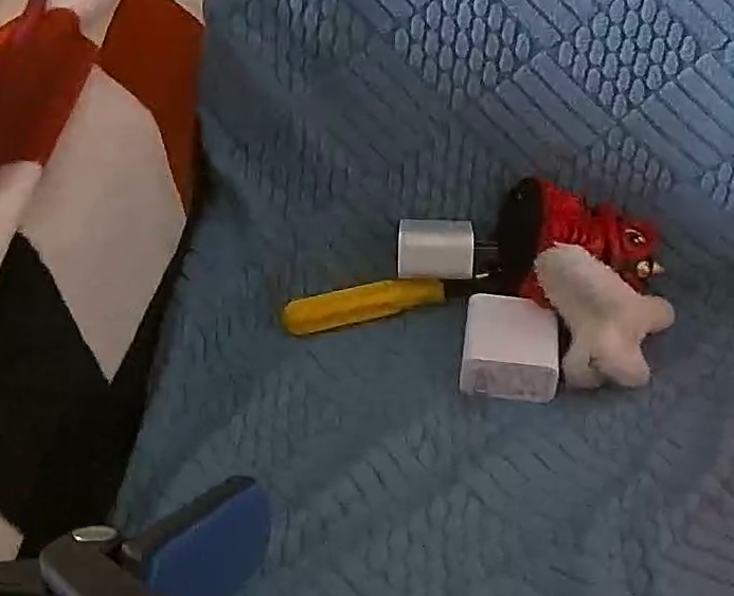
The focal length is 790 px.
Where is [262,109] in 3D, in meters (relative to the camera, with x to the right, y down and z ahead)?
(-0.063, -0.108, 0.449)

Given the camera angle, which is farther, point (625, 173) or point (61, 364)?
point (625, 173)

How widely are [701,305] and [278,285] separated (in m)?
0.266

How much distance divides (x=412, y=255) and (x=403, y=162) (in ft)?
0.187

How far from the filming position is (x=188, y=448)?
0.406 m

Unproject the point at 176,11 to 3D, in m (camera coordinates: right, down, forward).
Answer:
(-0.125, -0.176, 0.464)

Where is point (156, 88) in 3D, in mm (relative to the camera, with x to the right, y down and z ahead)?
(-124, -118, 434)

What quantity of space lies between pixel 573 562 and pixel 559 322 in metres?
0.141

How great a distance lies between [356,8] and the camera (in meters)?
0.413

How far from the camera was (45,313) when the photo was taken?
0.337 meters

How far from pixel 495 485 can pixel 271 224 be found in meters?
0.205

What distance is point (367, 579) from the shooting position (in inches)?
13.84

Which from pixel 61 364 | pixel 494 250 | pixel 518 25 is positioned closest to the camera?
pixel 61 364

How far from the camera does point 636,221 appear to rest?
441mm

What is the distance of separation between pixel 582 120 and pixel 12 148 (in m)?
0.305

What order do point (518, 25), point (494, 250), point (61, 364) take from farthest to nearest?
point (494, 250)
point (518, 25)
point (61, 364)

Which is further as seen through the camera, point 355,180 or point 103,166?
point 355,180

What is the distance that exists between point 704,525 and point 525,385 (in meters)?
0.123

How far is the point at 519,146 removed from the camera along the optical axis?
45.3cm

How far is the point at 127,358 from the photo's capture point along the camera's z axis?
1.326 feet

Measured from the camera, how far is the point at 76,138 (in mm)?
370

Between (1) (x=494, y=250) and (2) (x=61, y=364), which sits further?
(1) (x=494, y=250)

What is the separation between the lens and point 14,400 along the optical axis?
0.313 m
